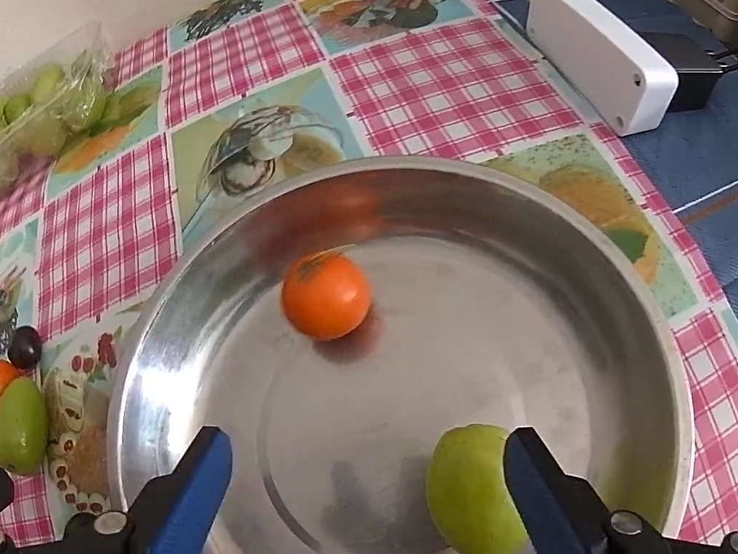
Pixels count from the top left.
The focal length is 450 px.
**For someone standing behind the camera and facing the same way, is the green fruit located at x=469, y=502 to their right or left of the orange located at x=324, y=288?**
right

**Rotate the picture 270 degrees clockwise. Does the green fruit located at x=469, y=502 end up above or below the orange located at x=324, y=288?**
above

